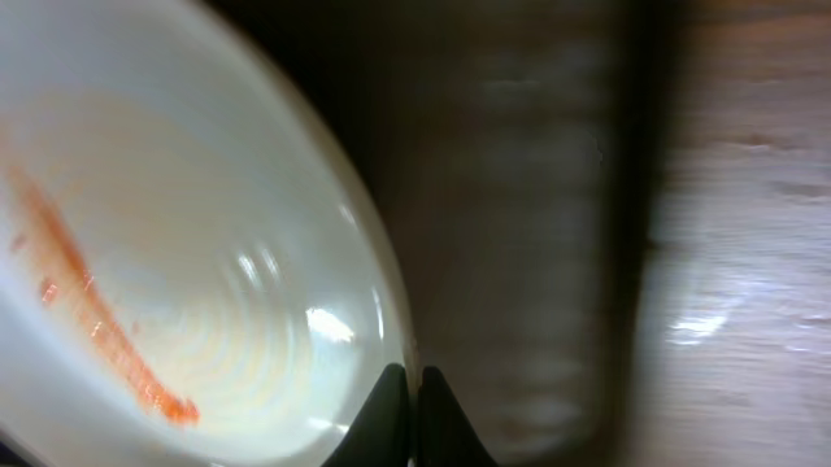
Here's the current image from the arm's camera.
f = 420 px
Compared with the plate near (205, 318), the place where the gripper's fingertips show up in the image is lower.
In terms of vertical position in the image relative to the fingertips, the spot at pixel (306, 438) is further down.
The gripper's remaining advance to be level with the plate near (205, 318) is 35 mm.
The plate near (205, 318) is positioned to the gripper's left.
